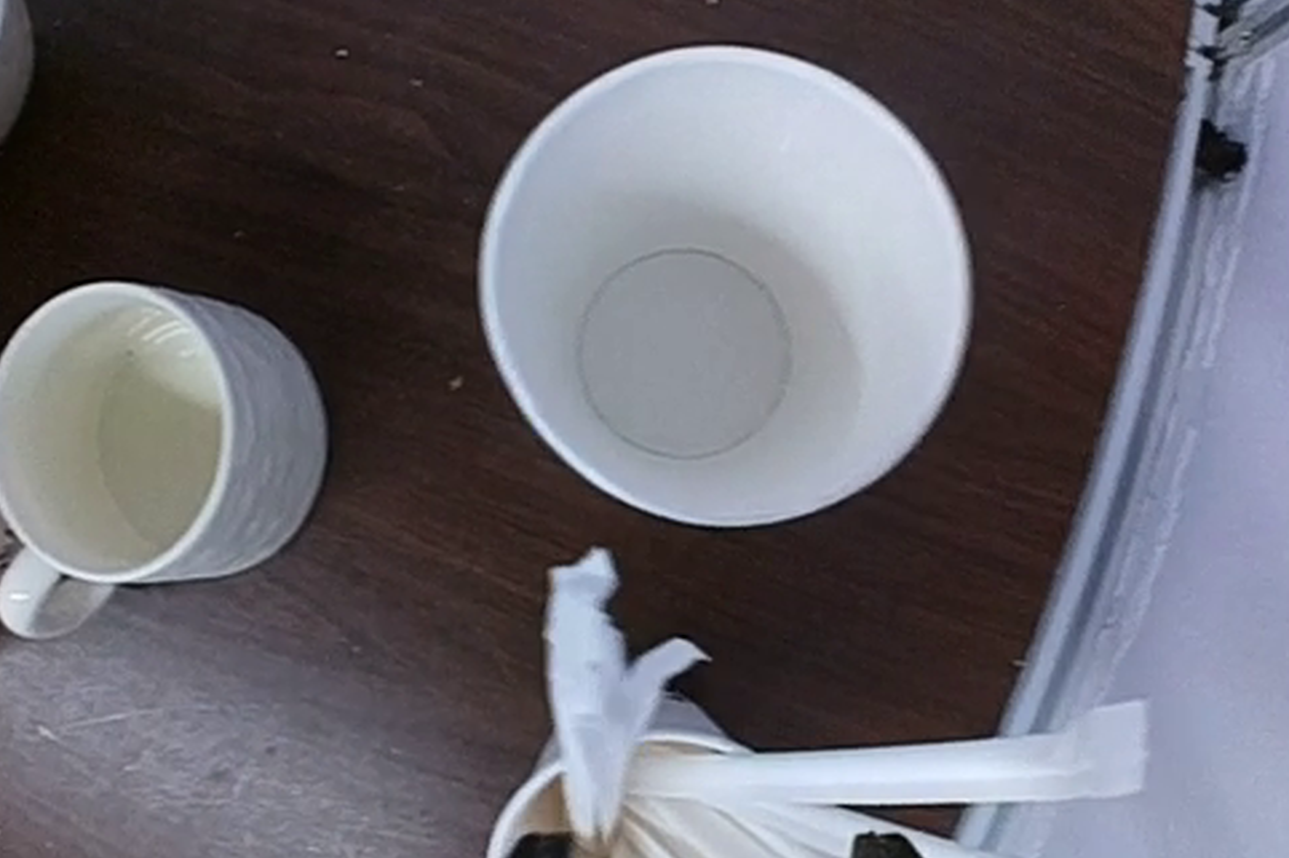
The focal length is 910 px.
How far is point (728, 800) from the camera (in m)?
0.218
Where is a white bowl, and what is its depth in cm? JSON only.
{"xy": [726, 268], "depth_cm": 26.4}
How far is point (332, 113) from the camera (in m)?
0.324
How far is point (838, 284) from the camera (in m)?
0.216
